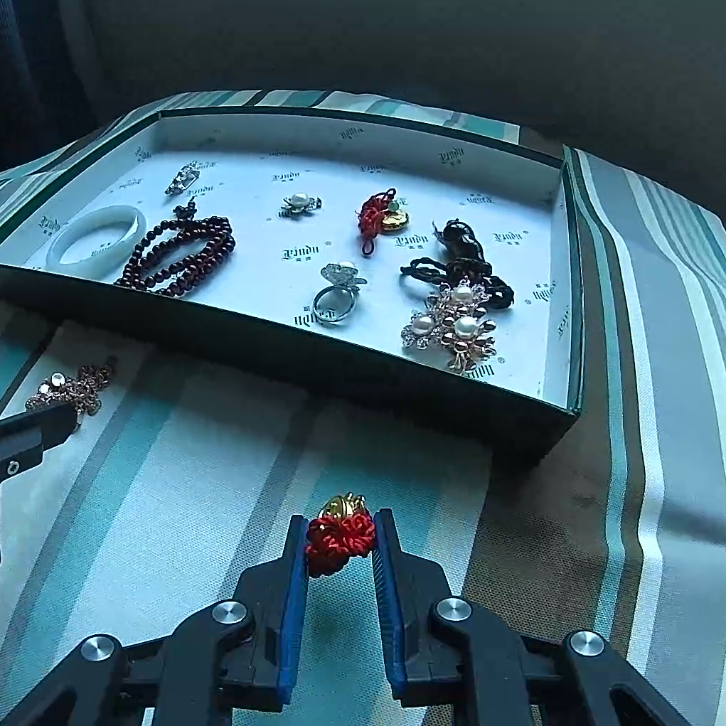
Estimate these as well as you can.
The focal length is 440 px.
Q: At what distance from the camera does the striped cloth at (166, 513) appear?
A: 14.5 centimeters
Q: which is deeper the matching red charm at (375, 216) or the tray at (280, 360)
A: The matching red charm
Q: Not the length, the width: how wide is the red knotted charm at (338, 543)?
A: 1.8 centimeters
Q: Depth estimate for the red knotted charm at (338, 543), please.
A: 10.9 centimeters
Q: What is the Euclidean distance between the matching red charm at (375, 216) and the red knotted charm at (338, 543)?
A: 17.9 centimeters
